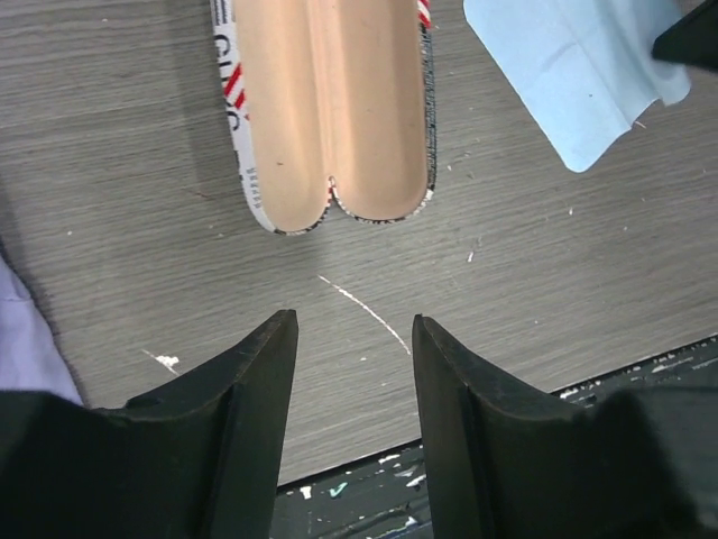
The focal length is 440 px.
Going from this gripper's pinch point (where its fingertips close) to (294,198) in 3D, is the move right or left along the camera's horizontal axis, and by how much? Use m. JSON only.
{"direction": "left", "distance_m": 0.032}

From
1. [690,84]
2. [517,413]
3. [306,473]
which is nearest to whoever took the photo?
[517,413]

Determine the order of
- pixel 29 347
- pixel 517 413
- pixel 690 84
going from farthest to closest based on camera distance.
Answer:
1. pixel 690 84
2. pixel 29 347
3. pixel 517 413

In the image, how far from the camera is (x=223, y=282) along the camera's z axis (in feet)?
0.80

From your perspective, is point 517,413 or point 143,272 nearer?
point 517,413

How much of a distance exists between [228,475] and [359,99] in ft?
0.67

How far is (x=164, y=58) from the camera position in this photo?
0.704 feet

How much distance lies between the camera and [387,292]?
270 millimetres

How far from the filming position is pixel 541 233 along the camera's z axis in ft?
0.95

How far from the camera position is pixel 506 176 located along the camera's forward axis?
276mm

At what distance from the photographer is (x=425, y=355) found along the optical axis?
121 mm

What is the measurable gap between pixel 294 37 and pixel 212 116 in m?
0.06

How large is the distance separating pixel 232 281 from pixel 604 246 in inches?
9.88

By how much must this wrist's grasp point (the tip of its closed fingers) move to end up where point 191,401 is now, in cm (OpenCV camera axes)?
(-2.6, 0.5, -7.6)

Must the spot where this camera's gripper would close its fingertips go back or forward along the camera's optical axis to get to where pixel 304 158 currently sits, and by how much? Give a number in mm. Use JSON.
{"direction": "forward", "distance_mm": 86}

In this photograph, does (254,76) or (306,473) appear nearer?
(254,76)

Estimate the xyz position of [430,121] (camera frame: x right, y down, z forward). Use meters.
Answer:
(0.033, -0.069, 0.202)

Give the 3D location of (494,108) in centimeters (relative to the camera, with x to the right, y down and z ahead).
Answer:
(8.2, -9.9, 26.5)

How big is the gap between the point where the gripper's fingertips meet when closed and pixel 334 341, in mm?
121

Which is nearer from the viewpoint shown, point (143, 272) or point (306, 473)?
point (143, 272)

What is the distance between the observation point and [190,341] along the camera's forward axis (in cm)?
24.4

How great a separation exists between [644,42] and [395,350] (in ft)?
0.85

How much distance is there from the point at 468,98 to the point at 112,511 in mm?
265

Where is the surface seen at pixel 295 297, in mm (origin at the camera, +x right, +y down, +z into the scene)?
(-37, 15, 255)

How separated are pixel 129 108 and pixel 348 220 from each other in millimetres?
125

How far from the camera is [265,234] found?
9.59 inches

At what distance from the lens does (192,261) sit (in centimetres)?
23.6
